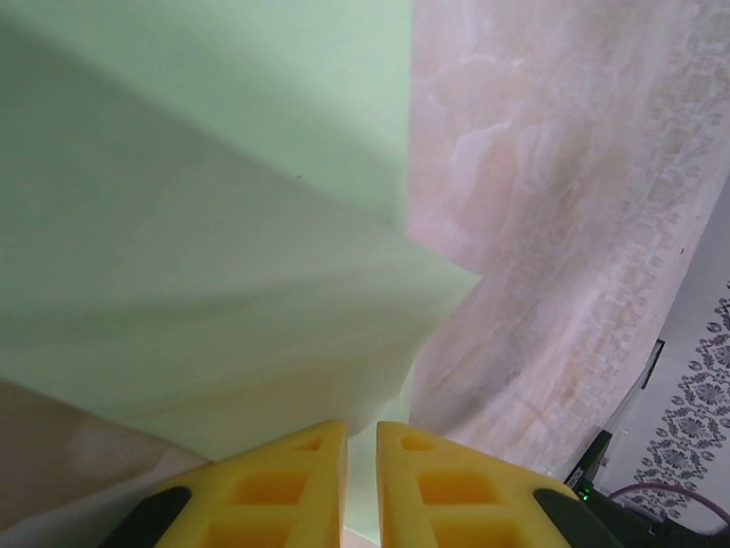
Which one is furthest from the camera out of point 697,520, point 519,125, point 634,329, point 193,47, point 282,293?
point 697,520

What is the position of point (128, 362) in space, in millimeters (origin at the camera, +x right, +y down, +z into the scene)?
(-29, 11, 55)

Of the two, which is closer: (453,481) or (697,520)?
(453,481)

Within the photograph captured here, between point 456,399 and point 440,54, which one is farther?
point 456,399

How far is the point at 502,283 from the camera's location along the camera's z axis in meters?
0.129

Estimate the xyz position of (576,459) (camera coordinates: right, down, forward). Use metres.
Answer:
(0.195, 0.161, 0.395)

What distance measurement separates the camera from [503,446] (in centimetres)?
19.8

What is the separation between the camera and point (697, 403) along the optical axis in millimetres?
583

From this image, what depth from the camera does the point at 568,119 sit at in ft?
0.397

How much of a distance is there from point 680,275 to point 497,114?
18.36 inches

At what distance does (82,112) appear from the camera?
1.68 inches

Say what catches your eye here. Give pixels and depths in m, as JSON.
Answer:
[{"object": "thin pale green paper sheet", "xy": [205, 227], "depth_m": 0.056}]

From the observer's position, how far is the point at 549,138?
4.58 inches

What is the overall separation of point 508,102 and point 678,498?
0.764 metres

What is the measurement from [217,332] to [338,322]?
24 millimetres

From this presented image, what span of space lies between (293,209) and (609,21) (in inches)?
4.27

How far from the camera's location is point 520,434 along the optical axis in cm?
21.0

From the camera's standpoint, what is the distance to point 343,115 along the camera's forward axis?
0.065 meters
